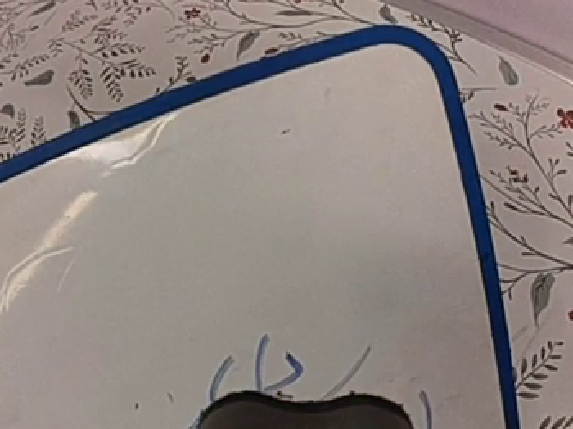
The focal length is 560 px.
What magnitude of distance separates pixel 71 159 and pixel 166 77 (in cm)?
28.4

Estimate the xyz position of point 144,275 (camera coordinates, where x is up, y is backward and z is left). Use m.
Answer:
(-0.018, -0.163, 0.042)

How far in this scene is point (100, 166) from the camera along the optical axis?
6.05 inches

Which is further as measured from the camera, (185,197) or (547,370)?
(547,370)

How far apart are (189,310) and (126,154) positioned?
0.051 metres

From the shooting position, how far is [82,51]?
45.8cm

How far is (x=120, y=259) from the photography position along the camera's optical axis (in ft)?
0.529

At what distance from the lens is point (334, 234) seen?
166 millimetres

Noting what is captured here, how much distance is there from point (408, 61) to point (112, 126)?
86 mm

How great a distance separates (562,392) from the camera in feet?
0.837

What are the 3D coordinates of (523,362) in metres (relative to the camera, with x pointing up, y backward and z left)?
(-0.076, -0.267, -0.124)

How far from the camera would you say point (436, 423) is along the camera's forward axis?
0.188 meters

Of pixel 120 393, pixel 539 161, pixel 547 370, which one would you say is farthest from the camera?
pixel 539 161

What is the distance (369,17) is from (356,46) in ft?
0.970

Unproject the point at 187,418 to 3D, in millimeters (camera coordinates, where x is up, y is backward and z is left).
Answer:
(-68, -177, 34)

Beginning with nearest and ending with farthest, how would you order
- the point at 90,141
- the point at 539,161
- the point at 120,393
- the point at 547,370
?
the point at 90,141 < the point at 120,393 < the point at 547,370 < the point at 539,161

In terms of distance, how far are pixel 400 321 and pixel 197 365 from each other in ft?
0.220

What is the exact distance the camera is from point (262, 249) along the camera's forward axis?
0.165 meters

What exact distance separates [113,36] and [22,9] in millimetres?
156

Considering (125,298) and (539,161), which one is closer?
(125,298)

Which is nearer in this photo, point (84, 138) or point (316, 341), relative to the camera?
point (84, 138)

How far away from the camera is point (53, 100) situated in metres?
0.431

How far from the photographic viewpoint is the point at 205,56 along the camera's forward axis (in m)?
0.425
